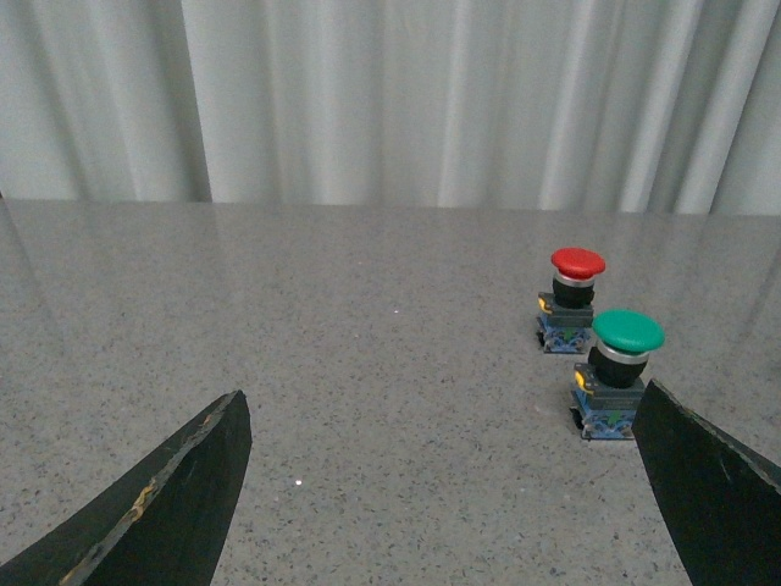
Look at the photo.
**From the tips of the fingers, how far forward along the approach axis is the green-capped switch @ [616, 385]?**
138 mm

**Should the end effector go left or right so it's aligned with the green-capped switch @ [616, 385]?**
Right

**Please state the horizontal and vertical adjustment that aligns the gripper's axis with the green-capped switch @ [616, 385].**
120 mm to the right / 115 mm down

